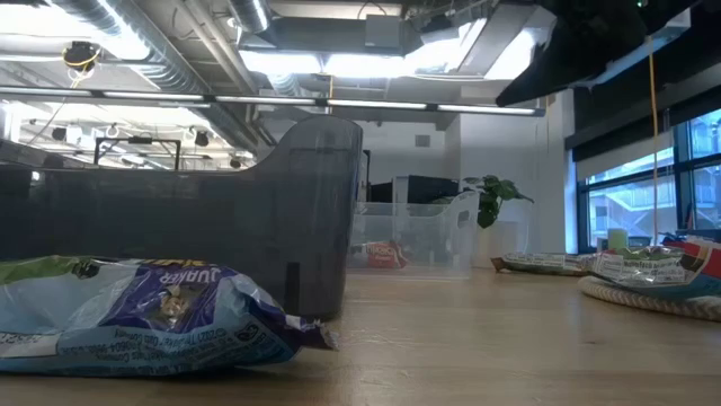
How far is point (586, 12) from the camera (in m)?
0.337
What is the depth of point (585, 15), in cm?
34.0
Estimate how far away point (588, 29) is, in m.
0.316
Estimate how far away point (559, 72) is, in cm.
34.3
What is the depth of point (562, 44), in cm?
33.6
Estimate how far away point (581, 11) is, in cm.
34.0
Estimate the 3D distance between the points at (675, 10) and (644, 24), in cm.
10.2
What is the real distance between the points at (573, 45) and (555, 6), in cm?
8.2
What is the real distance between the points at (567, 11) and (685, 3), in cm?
9.4
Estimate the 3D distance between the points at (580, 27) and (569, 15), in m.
0.048
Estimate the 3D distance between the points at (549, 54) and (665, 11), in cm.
10.5
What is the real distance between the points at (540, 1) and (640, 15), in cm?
13.5
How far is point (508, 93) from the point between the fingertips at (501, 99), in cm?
2.3
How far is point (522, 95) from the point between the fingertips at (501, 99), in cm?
2.9
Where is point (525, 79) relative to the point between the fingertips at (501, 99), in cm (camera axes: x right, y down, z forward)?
1.1, -1.1, -3.2
